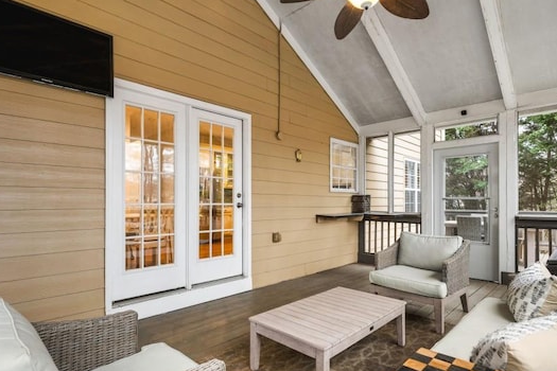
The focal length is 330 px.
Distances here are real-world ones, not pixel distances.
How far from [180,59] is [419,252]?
130 inches

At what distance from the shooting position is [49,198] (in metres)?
2.80

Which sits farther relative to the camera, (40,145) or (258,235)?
(258,235)

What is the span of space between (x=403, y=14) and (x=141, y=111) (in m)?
2.63

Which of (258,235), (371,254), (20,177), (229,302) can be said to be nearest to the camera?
(20,177)

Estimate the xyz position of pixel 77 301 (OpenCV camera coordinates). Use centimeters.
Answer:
(-175, 102, 290)

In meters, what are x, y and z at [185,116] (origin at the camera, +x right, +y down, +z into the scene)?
(-1.03, -0.77, 3.74)

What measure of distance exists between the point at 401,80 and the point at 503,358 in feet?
14.4

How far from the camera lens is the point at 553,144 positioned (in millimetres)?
4194

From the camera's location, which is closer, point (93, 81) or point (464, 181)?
point (93, 81)

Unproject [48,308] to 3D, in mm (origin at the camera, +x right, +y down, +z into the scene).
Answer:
(-1896, 1026, 2748)

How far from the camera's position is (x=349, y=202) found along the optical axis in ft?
19.3

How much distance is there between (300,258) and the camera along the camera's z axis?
193 inches

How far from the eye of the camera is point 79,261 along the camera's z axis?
292 centimetres

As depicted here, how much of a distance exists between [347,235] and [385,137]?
1.97 meters

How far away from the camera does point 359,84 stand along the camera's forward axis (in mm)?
5336

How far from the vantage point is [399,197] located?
19.9ft

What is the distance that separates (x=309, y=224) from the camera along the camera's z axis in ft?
16.7

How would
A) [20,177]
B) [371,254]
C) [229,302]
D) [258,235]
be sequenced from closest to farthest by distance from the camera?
[20,177]
[229,302]
[258,235]
[371,254]

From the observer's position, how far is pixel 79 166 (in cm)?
296

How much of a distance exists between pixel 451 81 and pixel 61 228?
5.01 m

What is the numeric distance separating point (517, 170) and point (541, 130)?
598 mm
